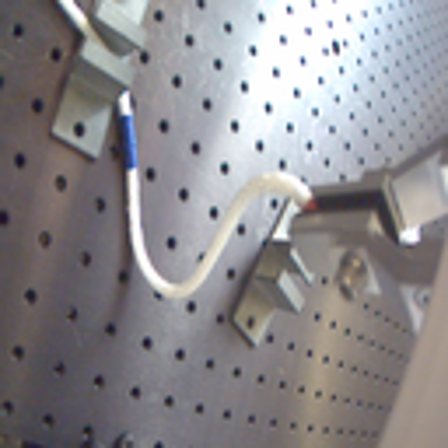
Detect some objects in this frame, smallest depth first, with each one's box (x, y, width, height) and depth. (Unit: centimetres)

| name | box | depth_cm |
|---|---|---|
| gray metal bracket | [52, 0, 98, 158] | 17.5 |
| gray metal bracket | [234, 203, 78, 143] | 24.2 |

